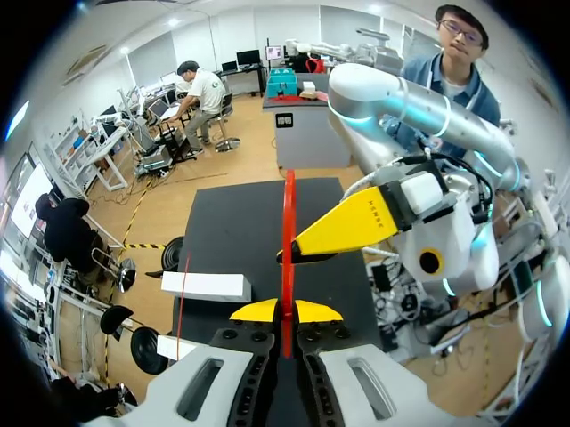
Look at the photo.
Camera distance of the spot at (x=171, y=137) in metres? Format: JSON
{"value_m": 1.93}
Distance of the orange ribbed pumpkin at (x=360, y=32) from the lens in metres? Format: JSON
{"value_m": null}
Check: the spot at (x=250, y=184) nearer than 1 metre to camera? Format: JSON
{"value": true}
